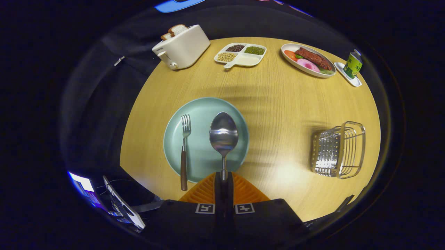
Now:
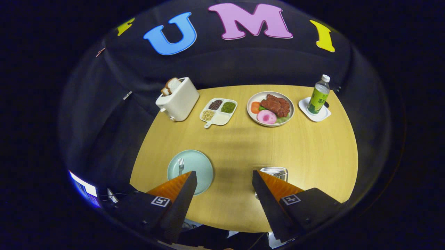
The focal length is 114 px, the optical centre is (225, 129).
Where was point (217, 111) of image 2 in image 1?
[239, 53]
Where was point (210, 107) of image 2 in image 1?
[228, 50]
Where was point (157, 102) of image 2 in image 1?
[154, 48]
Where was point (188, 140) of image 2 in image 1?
[197, 88]
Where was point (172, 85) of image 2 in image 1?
[177, 30]
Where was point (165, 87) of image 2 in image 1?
[168, 32]
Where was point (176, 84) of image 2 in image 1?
[182, 29]
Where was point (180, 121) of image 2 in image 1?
[185, 68]
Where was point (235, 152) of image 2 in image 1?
[278, 101]
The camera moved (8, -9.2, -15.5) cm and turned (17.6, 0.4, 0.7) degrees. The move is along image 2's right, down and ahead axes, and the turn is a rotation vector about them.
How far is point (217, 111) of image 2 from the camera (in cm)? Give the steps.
Match in image 1: (239, 53)
Lens distortion: too large to triangulate
Estimated depth ≈ 51.6 cm
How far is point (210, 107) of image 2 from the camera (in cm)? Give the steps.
Match in image 1: (228, 50)
Lens distortion: too large to triangulate
Estimated depth ≈ 54.9 cm
